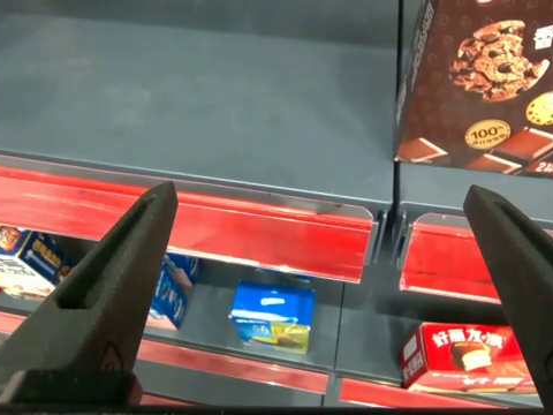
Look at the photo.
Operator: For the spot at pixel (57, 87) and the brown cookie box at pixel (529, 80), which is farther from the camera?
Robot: The spot at pixel (57, 87).
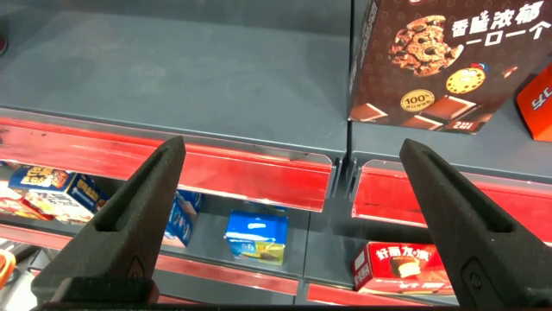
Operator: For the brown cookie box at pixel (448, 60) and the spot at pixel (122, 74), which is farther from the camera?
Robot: The spot at pixel (122, 74).
